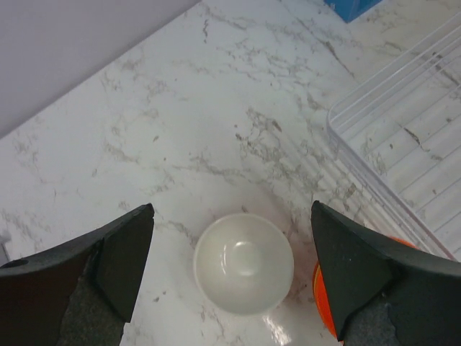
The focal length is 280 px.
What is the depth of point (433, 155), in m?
0.372
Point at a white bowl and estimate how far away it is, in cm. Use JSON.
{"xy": [243, 263], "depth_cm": 36.4}
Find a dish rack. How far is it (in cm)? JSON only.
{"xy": [394, 130], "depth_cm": 38.7}
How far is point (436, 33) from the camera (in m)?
0.410
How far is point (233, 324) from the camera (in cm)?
36.2
